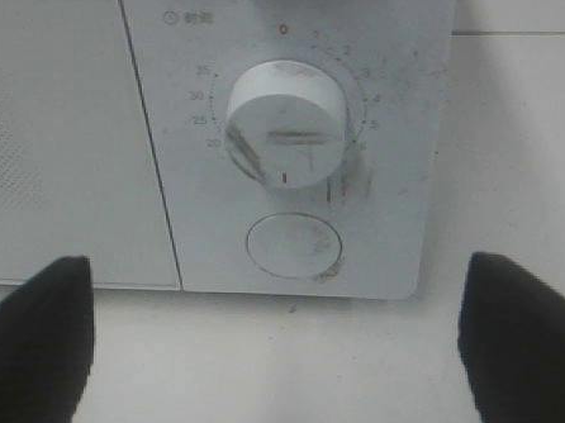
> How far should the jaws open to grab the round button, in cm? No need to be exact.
4
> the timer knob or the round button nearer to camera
timer knob
